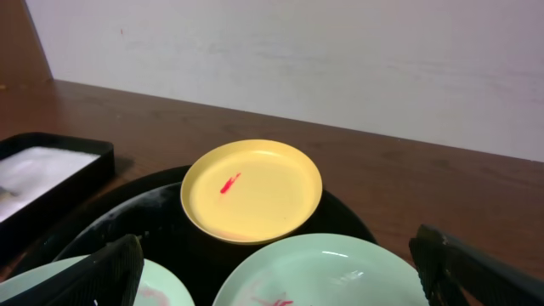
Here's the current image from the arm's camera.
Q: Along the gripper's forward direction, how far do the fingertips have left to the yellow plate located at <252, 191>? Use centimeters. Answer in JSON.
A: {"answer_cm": 24.3}
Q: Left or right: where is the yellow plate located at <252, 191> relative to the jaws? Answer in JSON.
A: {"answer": "left"}
